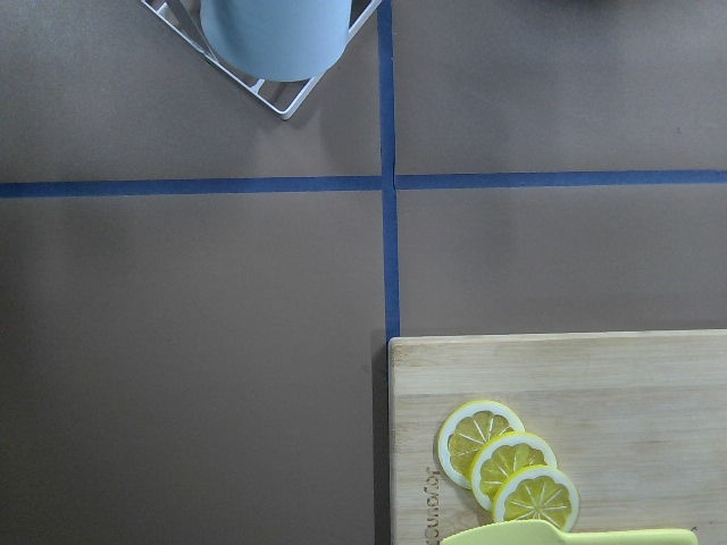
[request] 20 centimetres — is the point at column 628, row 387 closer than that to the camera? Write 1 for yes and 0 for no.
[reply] 0
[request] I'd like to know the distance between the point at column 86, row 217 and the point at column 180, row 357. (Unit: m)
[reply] It comes to 0.110 metres.
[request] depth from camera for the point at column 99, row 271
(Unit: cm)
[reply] That's 34.8 centimetres.
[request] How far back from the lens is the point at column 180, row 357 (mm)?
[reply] Approximately 351 millimetres.
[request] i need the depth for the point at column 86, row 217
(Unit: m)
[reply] I'd estimate 0.347 metres.
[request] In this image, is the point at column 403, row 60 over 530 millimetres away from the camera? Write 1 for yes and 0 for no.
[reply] 0
